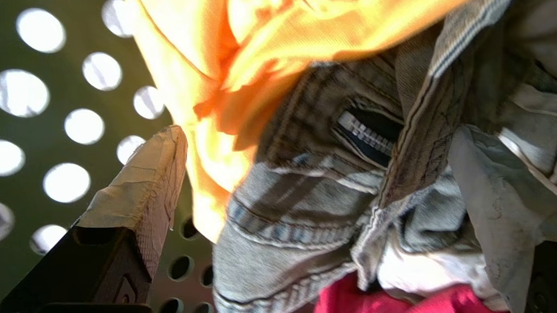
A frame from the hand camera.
**Is point (x=425, y=232) more remote from the camera than point (x=369, y=89)? (Y/N)**
Y

**Is point (x=325, y=136) more remote from the camera than point (x=83, y=196)? (Y/N)**
N

**Is point (x=436, y=274) more remote from the camera than point (x=302, y=139)? (Y/N)**
Y

**Depth reading at point (x=477, y=265)? I need it in cm. Roughly is fine.**
About 14 centimeters

**How distant is point (x=302, y=139) from point (x=83, y=196)? I need it in cm. Roughly is fine.**
About 11 centimeters

**If you stretched a string from point (x=325, y=136) straight to point (x=425, y=232), how long would it be? I need it in cm. Roughly is fine.**
About 6 centimeters

